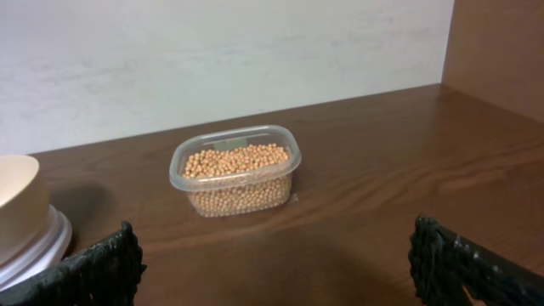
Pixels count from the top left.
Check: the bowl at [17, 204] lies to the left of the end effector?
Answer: yes
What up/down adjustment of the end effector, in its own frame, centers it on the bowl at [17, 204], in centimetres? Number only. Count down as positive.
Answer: 8.5
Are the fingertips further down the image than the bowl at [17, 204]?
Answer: yes
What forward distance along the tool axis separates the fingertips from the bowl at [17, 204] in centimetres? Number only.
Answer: 14.6
